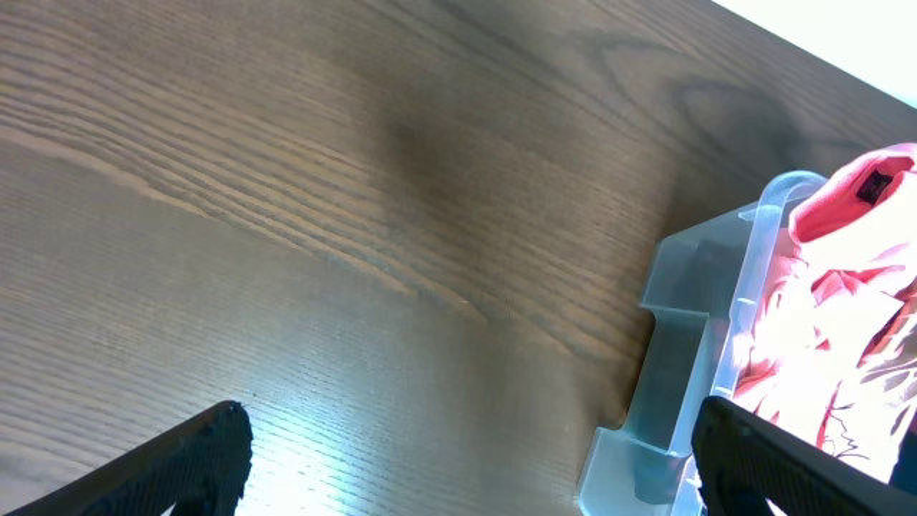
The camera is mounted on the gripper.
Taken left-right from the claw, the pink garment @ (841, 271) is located 0.208 m right.
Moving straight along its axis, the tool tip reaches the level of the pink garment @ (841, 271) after 0.152 m.
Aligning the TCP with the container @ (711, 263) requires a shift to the right.
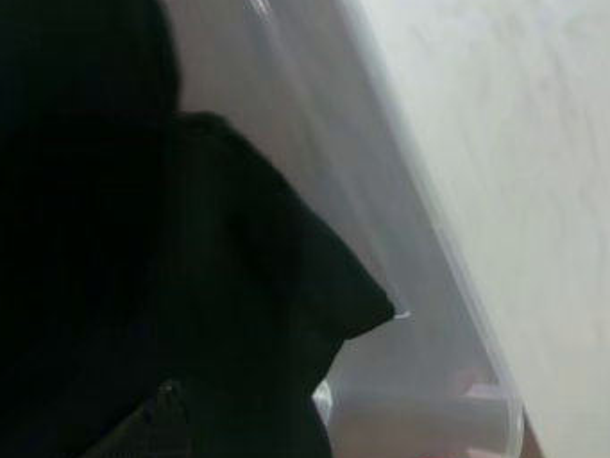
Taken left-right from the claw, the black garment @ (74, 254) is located 0.113 m left.
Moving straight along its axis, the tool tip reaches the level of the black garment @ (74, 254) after 0.108 m.
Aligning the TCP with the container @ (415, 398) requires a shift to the right.
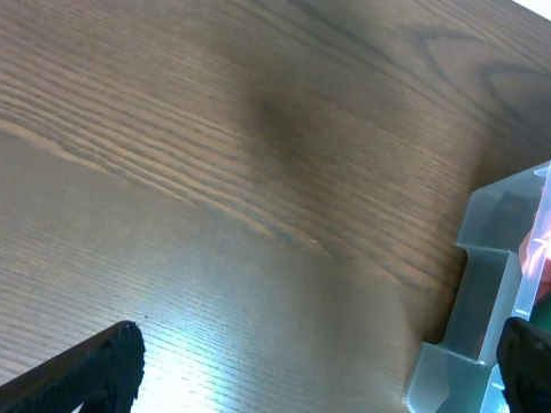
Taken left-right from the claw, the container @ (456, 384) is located 0.122 m right.
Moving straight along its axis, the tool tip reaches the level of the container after 0.143 m.
